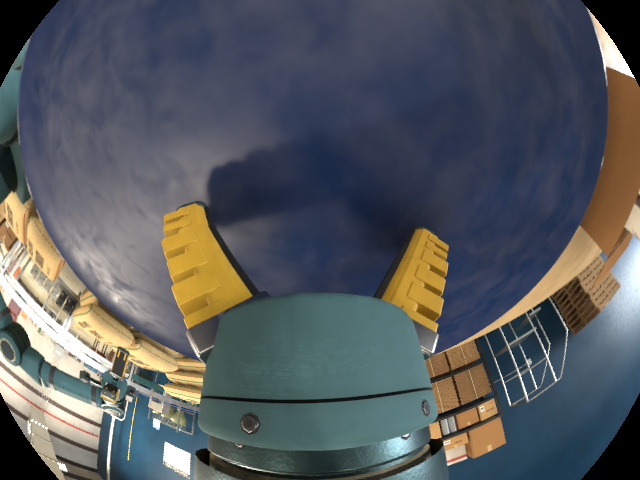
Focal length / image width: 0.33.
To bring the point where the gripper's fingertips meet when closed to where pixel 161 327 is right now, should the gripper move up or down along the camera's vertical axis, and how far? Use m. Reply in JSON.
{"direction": "down", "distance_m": 0.132}

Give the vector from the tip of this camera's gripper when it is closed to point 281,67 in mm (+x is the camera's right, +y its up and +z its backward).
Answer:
(-11, 72, 47)

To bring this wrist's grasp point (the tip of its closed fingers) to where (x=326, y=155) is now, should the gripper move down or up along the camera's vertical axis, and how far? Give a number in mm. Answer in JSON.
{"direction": "up", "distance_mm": 38}

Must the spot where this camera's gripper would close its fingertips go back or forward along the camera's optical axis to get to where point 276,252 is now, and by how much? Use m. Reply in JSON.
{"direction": "forward", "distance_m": 0.022}

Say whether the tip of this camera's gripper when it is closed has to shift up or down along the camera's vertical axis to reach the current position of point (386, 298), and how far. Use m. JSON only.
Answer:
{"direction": "down", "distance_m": 0.024}

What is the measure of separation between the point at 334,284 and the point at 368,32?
0.164 meters

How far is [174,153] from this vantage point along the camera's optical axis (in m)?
0.091

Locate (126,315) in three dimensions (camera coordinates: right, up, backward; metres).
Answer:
(-0.281, -0.110, -0.206)

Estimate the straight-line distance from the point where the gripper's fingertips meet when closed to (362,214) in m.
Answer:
0.033

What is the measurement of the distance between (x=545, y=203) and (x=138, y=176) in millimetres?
336

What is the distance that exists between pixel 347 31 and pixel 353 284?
0.165 metres

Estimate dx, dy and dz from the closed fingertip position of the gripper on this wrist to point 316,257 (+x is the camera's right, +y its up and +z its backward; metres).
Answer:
(0.003, -0.015, -0.027)

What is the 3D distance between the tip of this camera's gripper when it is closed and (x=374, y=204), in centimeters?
4.1

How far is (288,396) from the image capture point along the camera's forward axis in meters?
0.029

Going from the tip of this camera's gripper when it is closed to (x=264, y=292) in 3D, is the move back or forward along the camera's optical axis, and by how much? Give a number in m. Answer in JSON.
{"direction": "back", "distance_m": 0.056}

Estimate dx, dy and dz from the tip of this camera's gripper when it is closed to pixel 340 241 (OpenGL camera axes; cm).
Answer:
(1.8, -0.4, -1.9)

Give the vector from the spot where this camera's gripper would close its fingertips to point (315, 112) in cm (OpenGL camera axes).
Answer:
(0.3, 5.5, 3.3)

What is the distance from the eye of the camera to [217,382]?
0.035 m

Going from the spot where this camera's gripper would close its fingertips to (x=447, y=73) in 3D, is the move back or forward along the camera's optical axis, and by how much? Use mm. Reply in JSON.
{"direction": "back", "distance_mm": 48}

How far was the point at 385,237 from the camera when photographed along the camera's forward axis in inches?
5.37
